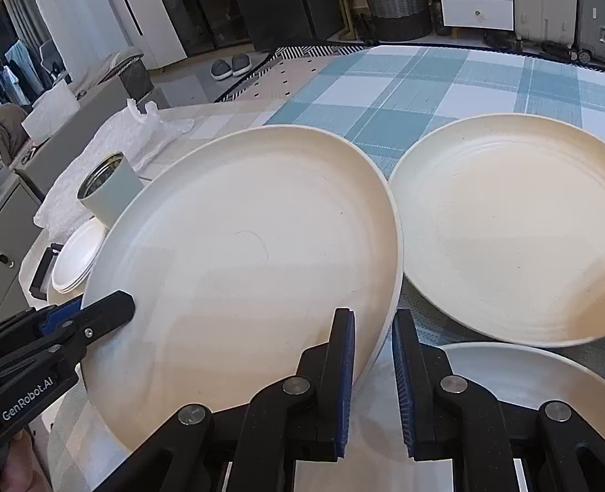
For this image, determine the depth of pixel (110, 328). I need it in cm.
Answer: The camera is 16.8 centimetres from pixel (110, 328).
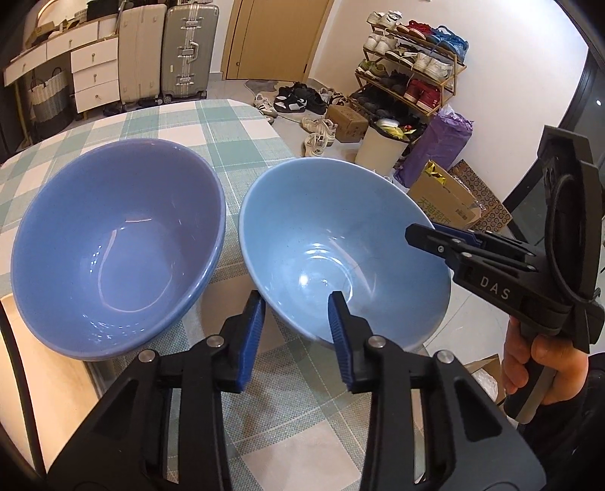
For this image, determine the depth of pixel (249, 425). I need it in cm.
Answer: The camera is 14.5 centimetres from pixel (249, 425).
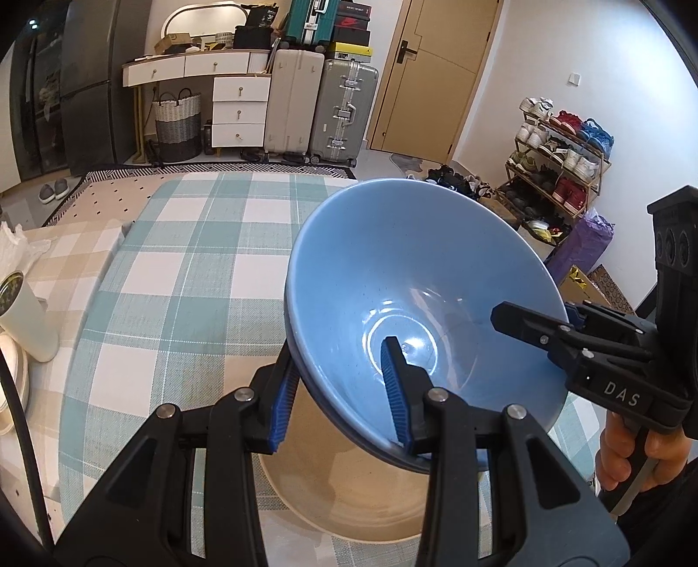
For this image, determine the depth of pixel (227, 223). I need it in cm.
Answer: The camera is 45.4 centimetres from pixel (227, 223).
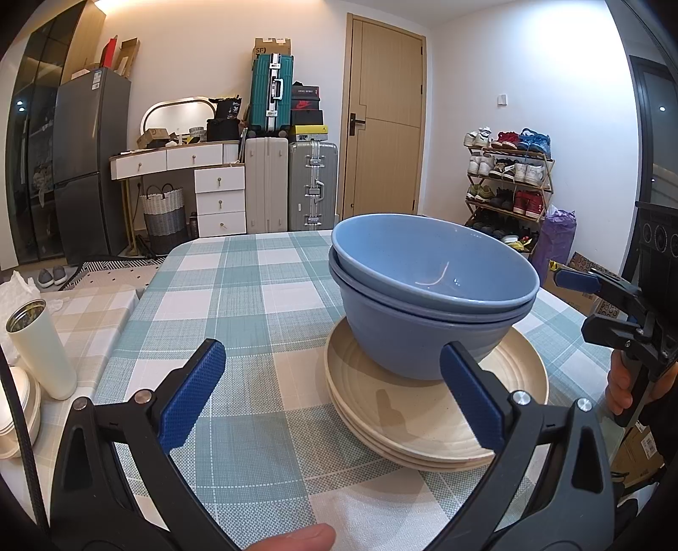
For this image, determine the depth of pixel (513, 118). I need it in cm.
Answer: The camera is 169.8 centimetres from pixel (513, 118).
